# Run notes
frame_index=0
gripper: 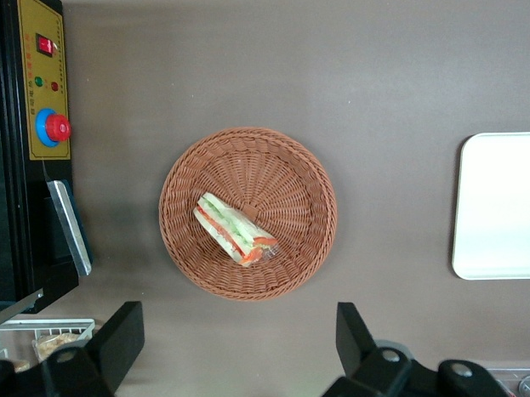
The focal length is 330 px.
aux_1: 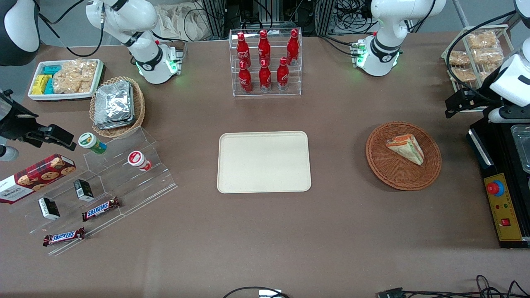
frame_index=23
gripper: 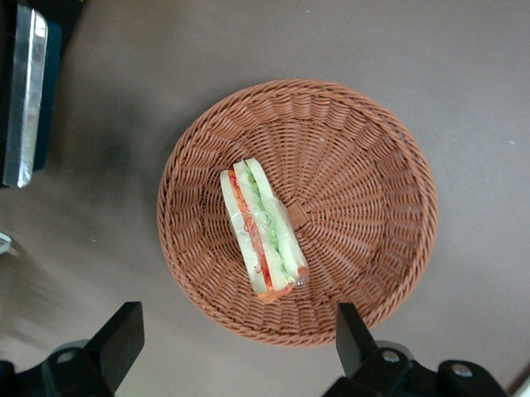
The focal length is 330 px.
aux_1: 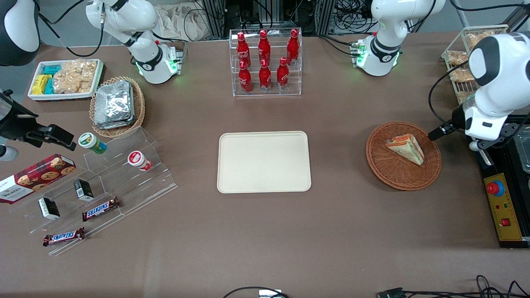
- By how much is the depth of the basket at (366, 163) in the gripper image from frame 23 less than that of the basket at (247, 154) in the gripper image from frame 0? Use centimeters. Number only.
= 19.8
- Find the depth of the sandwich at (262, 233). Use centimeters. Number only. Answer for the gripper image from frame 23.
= 30.9
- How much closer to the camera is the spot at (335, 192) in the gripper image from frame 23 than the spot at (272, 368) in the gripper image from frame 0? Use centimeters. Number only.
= 27.9
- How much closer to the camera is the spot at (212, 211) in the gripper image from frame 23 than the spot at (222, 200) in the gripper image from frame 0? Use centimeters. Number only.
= 18.0
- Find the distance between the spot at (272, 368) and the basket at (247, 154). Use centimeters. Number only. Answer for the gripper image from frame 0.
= 42.3
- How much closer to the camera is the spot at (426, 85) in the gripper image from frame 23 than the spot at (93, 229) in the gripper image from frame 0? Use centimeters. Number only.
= 25.1
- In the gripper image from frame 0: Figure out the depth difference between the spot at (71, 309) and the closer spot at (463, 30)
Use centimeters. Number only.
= 9.7
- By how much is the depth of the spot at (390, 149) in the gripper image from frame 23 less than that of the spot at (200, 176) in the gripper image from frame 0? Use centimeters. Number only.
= 24.2
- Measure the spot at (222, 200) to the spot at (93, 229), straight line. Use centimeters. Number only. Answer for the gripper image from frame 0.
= 25.1
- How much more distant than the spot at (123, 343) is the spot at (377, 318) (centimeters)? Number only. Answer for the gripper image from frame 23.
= 23.0
